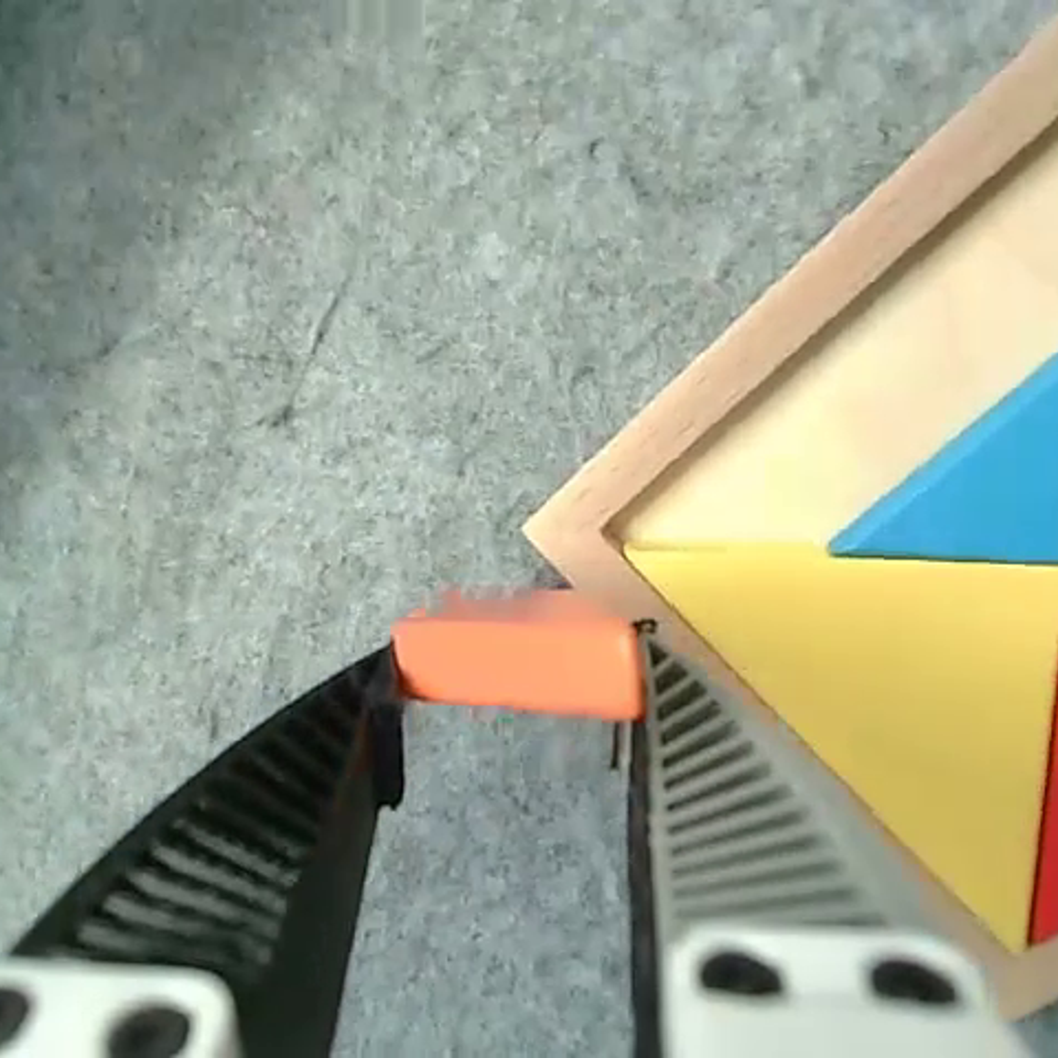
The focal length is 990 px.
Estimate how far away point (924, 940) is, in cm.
7.6
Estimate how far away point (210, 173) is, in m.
0.185
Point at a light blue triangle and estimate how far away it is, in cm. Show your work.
Pixel: (992, 497)
Edge pixels: (955, 440), (1054, 561)
Size in pixels = sqrt((1054 - 955)^2 + (561 - 440)^2) = 156 px
True size: about 2.4 cm
Depth = focal length * true size / size in pixels = 990 * 2.4 / 156 = 15.2 cm
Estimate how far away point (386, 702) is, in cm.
11.9
